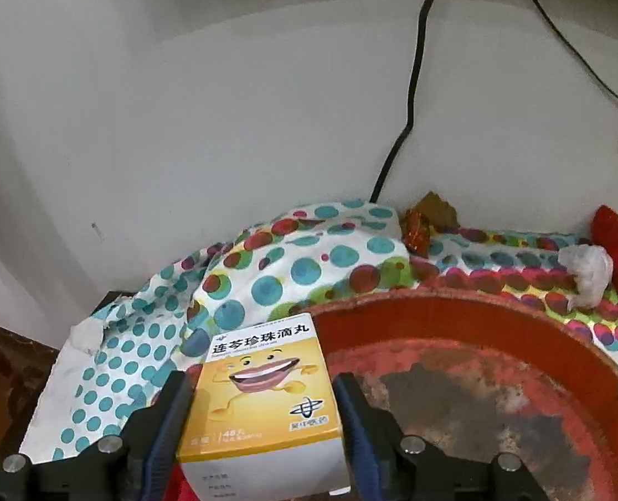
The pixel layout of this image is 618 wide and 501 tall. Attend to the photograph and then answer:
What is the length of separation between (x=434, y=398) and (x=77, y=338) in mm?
530

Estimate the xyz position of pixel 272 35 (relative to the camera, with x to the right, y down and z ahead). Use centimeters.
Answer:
(-2.7, -21.1, 28.4)

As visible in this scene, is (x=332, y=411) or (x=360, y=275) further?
(x=360, y=275)

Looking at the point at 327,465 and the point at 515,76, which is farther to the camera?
the point at 515,76

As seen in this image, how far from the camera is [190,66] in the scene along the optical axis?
31.6cm

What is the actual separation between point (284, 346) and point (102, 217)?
493mm

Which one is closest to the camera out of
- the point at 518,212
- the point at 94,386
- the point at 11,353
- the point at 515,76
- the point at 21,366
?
the point at 515,76

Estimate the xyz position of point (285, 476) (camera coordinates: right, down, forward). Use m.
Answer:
(-0.005, 0.063, 0.080)

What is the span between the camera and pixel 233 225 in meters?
0.435

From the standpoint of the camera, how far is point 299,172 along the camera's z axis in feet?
1.218

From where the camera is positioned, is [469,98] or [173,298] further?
[173,298]

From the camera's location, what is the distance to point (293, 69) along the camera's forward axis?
303 mm

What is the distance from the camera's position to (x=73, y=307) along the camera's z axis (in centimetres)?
68.7

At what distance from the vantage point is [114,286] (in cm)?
58.6

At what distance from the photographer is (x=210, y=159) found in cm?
38.3

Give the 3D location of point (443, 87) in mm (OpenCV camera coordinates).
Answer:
(131, -155, 280)

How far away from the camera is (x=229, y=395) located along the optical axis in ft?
0.326

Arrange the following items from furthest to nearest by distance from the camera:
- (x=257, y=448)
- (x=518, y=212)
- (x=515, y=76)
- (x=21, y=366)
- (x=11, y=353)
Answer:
(x=11, y=353) > (x=21, y=366) > (x=518, y=212) > (x=515, y=76) > (x=257, y=448)

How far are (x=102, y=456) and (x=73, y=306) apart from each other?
2.706ft

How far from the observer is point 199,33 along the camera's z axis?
0.955 feet

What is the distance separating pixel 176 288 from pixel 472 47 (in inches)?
18.22

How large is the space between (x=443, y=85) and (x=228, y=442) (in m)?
0.326

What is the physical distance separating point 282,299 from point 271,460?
0.611 ft
